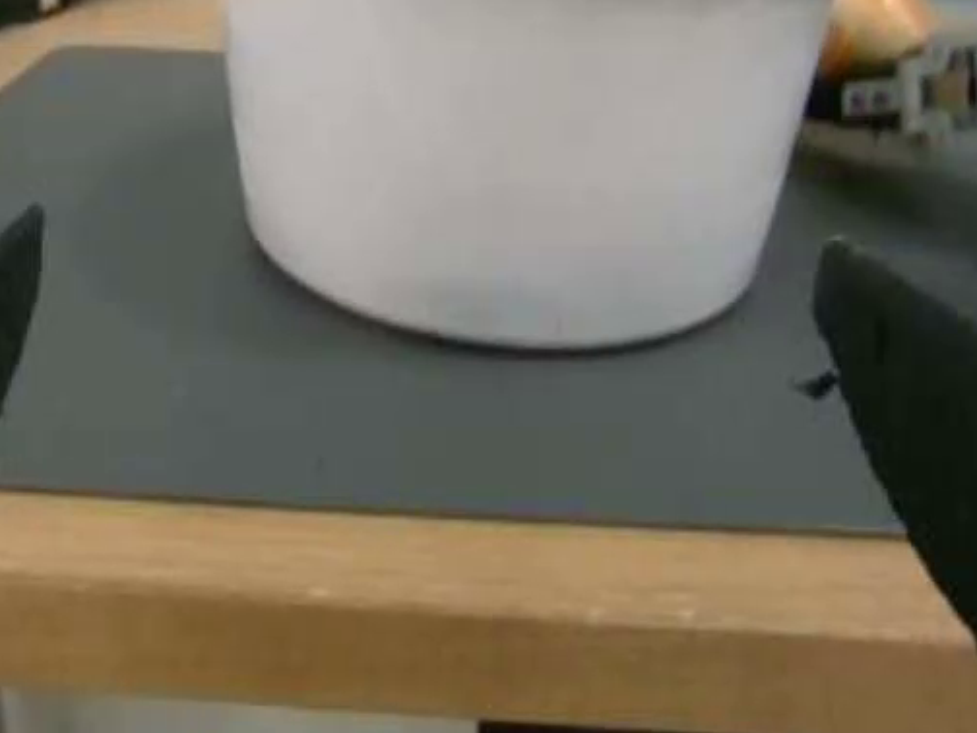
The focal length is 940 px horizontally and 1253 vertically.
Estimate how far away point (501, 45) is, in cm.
25.7
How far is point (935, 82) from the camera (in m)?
0.389
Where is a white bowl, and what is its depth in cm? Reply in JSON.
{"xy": [518, 94], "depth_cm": 26.3}
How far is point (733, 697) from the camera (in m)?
0.213
